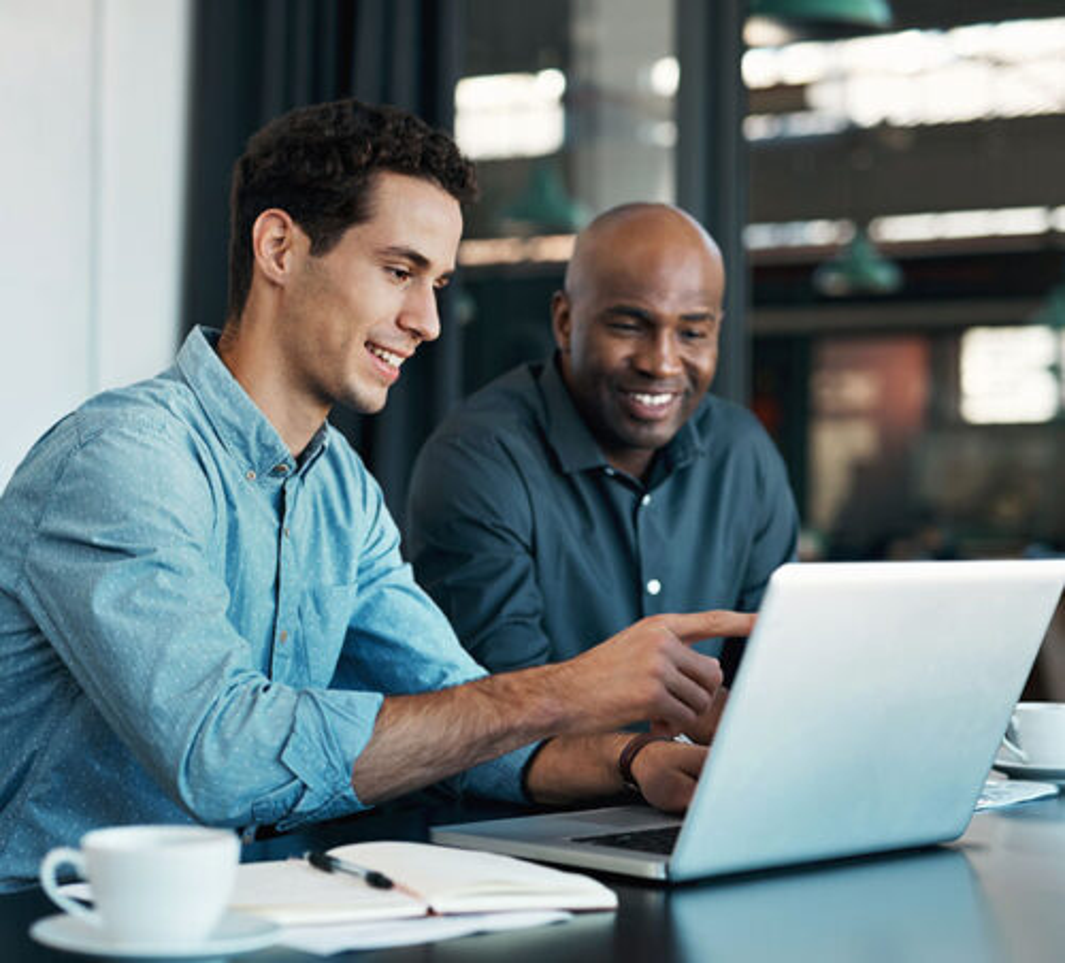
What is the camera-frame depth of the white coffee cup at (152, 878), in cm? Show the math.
Opposite edges: (38, 877), (236, 877)
Physical span parallel to the image plane ≈ 11.2 cm
Apparent span = 236 - 38 = 198 px
Focal length ≈ 1630 px
Depth = focal length * physical span / apparent span = 1630 * 11.2 / 198 = 92.2 cm
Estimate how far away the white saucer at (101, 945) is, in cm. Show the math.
Opposite edges: (29, 935), (277, 939)
Physical span parallel to the image plane ≈ 14.4 cm
Apparent span = sqrt((277 - 29)^2 + (939 - 935)^2) = 248 px
Depth = focal length * physical span / apparent span = 1630 * 14.4 / 248 = 94.6 cm
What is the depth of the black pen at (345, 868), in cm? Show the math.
Opposite edges: (305, 855), (395, 885)
Physical span parallel to the image plane ≈ 6.8 cm
Apparent span = sqrt((395 - 305)^2 + (885 - 855)^2) = 95 px
Depth = focal length * physical span / apparent span = 1630 * 6.8 / 95 = 116.7 cm
